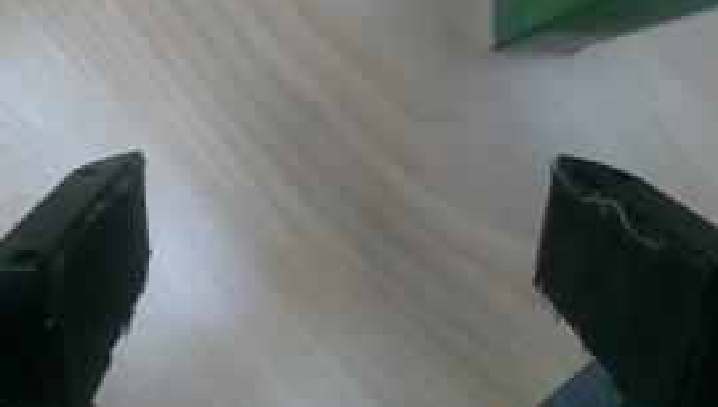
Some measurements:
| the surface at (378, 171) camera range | 0.193 m |
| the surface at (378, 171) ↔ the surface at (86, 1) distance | 0.110 m |
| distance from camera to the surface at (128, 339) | 0.188 m |
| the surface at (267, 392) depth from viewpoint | 0.197 m |
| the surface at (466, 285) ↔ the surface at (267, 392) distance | 0.076 m |
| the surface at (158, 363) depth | 0.190 m |
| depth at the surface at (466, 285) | 0.202 m |
